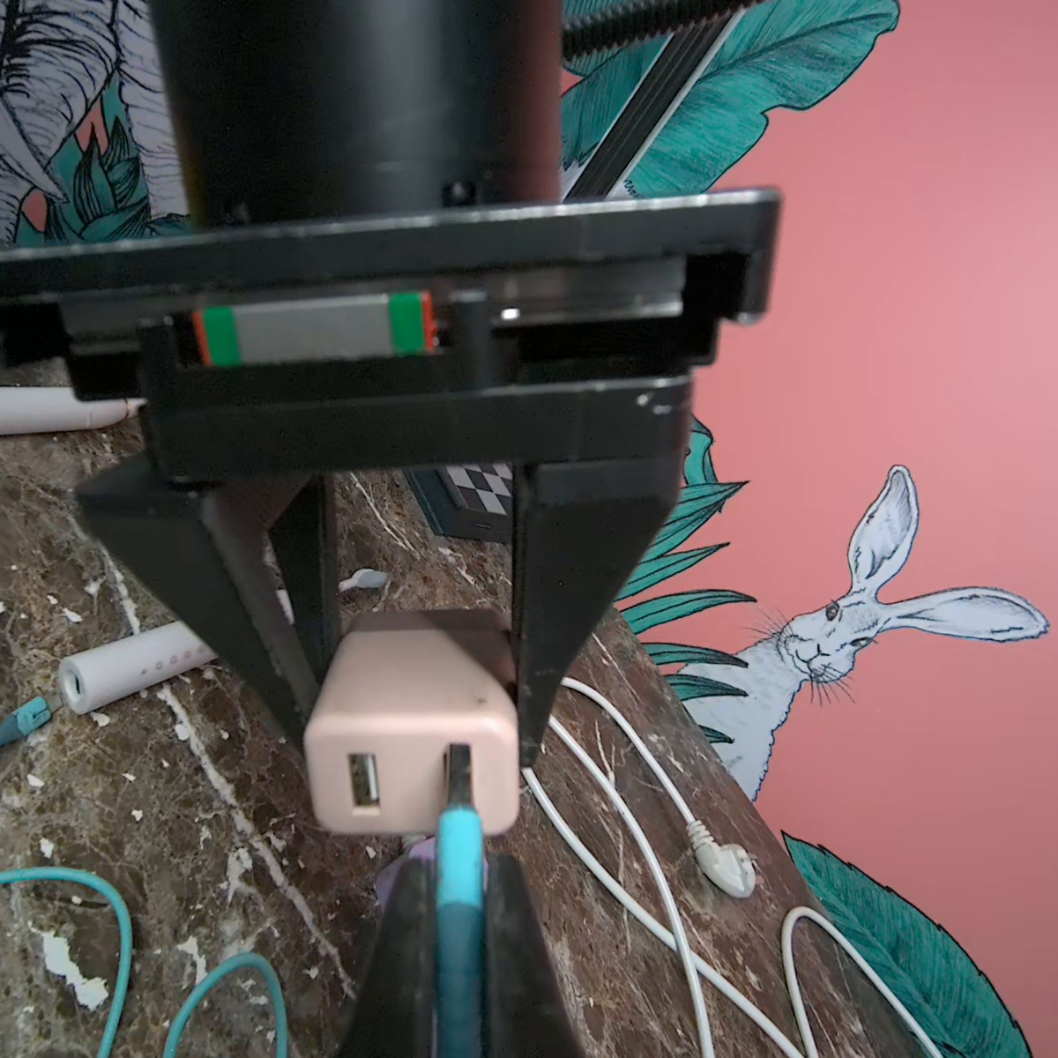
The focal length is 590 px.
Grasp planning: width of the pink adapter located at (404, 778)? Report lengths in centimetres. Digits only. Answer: 3.9
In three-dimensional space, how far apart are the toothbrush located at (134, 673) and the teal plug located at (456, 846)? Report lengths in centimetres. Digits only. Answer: 23.6
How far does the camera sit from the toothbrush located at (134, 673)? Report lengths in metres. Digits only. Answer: 0.273
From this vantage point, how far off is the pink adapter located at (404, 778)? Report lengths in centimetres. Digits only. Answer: 11.0
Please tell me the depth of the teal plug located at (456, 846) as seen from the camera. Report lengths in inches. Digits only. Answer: 3.5
